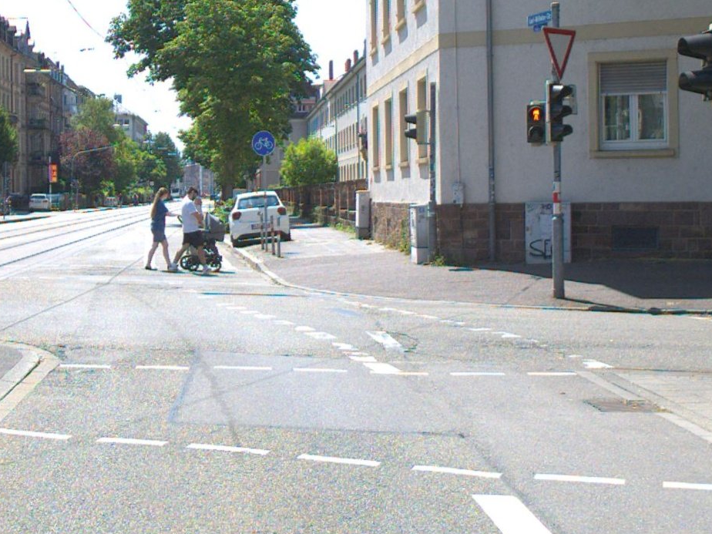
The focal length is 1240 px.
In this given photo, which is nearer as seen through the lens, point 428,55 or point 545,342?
point 545,342

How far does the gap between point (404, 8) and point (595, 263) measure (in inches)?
355

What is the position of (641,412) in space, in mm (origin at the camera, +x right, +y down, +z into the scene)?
(2058, 1001, 9342)

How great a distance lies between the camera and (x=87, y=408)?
9058 millimetres

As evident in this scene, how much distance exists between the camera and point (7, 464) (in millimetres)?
7045

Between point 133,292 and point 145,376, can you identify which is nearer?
point 145,376

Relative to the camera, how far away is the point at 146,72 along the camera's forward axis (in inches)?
2556

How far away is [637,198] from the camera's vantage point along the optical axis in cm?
2270

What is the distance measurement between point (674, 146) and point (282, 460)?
16487mm

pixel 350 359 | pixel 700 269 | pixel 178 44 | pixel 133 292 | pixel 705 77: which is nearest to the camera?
pixel 705 77

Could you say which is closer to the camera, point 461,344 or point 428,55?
point 461,344

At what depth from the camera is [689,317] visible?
51.4ft

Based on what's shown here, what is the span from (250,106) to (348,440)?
43110 mm

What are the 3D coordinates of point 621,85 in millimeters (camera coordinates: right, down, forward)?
(4753, -3121, 22796)

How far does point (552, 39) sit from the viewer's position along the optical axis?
60.6 ft

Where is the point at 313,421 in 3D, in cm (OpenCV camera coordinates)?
(-30, 102, 869)

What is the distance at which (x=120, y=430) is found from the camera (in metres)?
8.23

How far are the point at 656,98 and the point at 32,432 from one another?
17187 millimetres

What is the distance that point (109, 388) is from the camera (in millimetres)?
9709

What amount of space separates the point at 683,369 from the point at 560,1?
12.7 m

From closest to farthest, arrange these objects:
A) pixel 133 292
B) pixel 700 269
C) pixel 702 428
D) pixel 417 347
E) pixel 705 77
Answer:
pixel 702 428
pixel 705 77
pixel 417 347
pixel 133 292
pixel 700 269

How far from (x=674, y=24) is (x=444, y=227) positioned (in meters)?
5.32

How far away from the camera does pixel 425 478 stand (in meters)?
7.05
